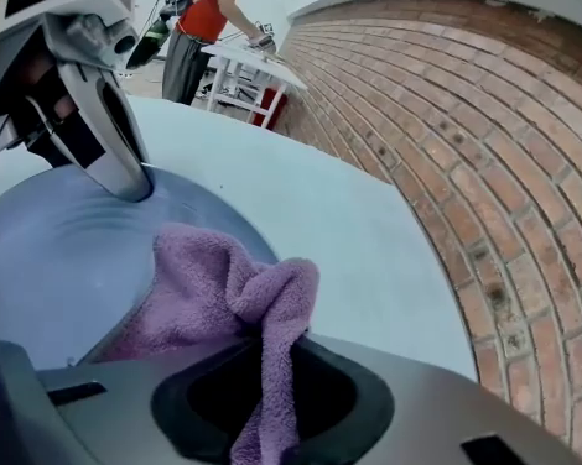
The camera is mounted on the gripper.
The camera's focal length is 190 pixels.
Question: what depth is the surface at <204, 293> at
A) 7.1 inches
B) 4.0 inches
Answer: B) 4.0 inches

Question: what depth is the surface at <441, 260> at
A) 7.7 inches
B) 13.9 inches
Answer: B) 13.9 inches

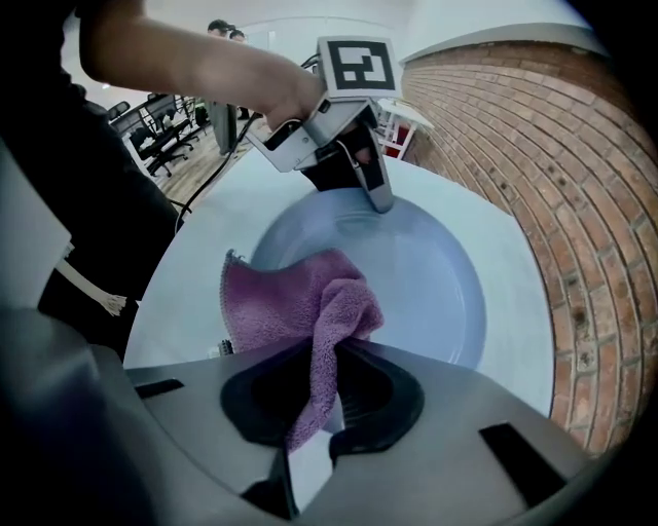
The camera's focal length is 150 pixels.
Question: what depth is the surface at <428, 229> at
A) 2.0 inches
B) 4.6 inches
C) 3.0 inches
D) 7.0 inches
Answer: D) 7.0 inches

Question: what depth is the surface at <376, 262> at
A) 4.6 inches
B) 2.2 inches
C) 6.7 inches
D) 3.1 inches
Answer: C) 6.7 inches

